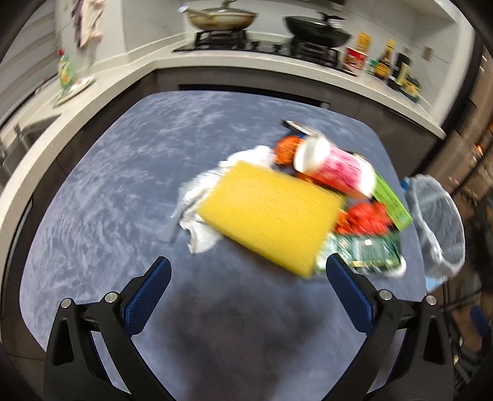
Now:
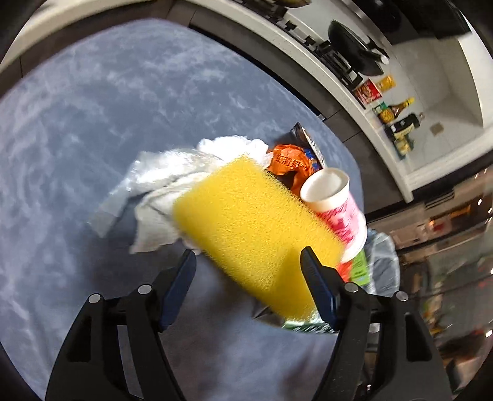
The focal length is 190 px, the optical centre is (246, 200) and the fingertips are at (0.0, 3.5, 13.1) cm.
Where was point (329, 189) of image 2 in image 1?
[311, 151]
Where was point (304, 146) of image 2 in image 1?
[298, 133]
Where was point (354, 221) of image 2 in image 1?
[345, 170]
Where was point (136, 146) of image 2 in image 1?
[178, 185]
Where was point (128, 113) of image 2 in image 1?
[164, 168]
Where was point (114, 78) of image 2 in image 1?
[144, 150]
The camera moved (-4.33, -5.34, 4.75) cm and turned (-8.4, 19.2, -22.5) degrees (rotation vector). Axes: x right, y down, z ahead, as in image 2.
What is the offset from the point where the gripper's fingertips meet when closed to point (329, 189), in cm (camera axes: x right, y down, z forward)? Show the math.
Same point in image 1: (311, 151)
Lens distortion: small
With the camera's turn undone = (311, 151) rotated by (8.4, -19.2, 22.5) degrees = (266, 141)
Disparity in x = 266 - 329 = -63 px
Pixels from centre = 266 - 246 = 20 px
Depth = (focal length * move right - pixels from centre * move ahead) / disparity = (190 * (-4.33) - 20 * 4.75) / (-63) = (-822.7 - 95) / (-63) = -917.7 / (-63) = 14.6 cm
Right of the camera: about 6.8 cm
Down from the camera: about -0.9 cm
From the fingertips = (right, down, depth) - fingertips = (6.8, -0.9, 14.6) - (0.0, 3.5, 13.1) = (6.8, -4.4, 1.5) cm
If I closed now, would that point be between the fingertips? no
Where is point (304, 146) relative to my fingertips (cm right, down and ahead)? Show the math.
Same point in image 1: (298, 133)
Lens distortion: small
With the camera's turn undone = (298, 133) rotated by (8.4, -19.2, 22.5) degrees = (263, 118)
Disparity in x = 263 - 304 = -41 px
Pixels from centre = 263 - 246 = 17 px
Depth = (focal length * move right - pixels from centre * move ahead) / disparity = (190 * (-4.33) - 17 * 4.75) / (-41) = (-822.7 - 80.75) / (-41) = -903.45 / (-41) = 22.0 cm
Right of the camera: about 7.1 cm
Down from the camera: about -6.6 cm
From the fingertips = (right, down, depth) - fingertips = (7.1, -6.6, 22.0) - (0.0, 3.5, 13.1) = (7.1, -10.1, 8.9) cm
If I closed now, would that point be between the fingertips? no
